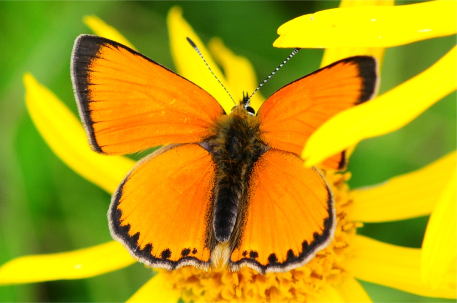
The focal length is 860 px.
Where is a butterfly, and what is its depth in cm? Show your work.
Position in the image: (212, 161)
Edge pixels: (80, 115), (333, 199)
Size in the image = sqrt((333 - 80)^2 + (199 - 115)^2) = 267 px
Actual size: about 2.8 cm
Depth = focal length * actual size / size in the image = 860 * 2.8 / 267 = 9.0 cm
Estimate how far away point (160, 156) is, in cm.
9.1
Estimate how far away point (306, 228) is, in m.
0.085
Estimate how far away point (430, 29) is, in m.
0.080
